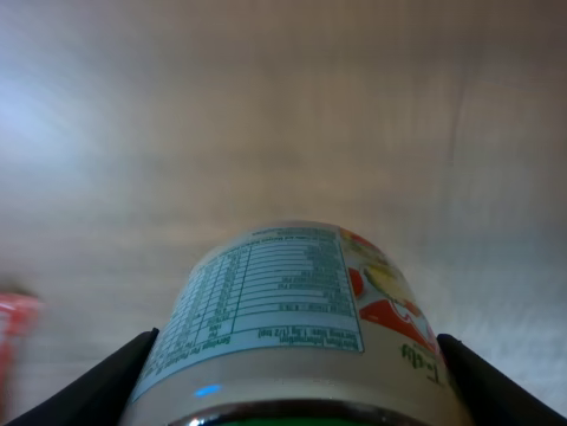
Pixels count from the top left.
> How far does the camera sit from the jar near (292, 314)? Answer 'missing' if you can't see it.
About 6.6 centimeters
